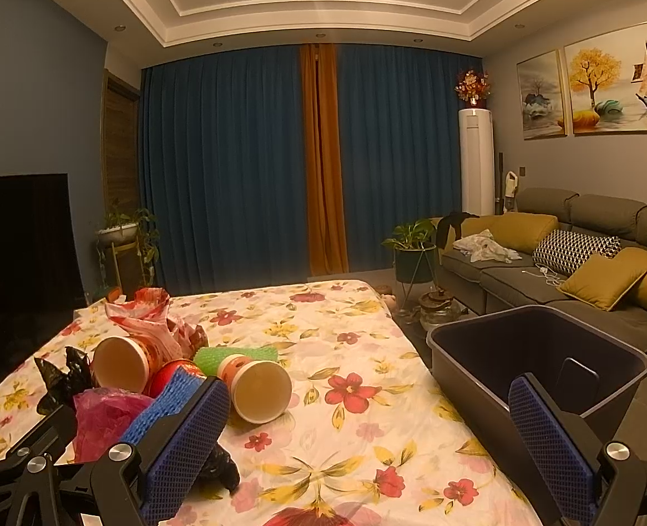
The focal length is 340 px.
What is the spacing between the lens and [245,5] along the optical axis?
7.500 feet

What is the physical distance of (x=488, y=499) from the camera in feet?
0.691

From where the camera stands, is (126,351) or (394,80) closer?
(126,351)

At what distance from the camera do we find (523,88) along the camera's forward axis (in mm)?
2548

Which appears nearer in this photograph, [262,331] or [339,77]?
[262,331]

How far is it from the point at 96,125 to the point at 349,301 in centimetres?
257.8

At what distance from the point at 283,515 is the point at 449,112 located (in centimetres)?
370.7

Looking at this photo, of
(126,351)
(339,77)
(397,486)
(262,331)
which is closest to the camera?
(397,486)

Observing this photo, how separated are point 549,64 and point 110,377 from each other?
10.960 feet

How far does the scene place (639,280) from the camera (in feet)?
3.779

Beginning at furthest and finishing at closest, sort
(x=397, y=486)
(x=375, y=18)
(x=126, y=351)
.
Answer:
(x=375, y=18) → (x=126, y=351) → (x=397, y=486)

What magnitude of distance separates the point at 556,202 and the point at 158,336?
2736 millimetres

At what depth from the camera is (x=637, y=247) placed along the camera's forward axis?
4.626 ft

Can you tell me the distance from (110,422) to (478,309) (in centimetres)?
226.2

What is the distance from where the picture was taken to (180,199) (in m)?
3.123

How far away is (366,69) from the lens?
306.2cm

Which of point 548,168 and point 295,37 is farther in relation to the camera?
point 295,37

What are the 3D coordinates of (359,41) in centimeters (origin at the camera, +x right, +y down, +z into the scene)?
(28.6, -224.6, 295.4)

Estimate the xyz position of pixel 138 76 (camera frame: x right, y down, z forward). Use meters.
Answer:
(-1.945, -1.908, 2.764)

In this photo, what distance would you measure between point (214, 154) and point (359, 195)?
1477 millimetres

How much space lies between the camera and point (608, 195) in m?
1.784

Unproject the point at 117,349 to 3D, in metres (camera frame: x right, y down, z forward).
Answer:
(-0.239, 0.092, 0.334)

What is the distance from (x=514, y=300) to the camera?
168.7 centimetres
